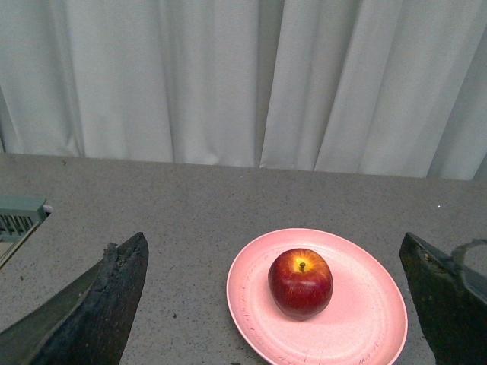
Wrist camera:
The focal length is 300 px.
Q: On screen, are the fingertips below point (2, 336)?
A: no
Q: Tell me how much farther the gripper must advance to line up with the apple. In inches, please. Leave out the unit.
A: 6.6
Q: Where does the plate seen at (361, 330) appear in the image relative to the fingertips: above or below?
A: below
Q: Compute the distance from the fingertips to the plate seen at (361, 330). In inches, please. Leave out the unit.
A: 13.4
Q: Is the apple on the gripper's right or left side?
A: right
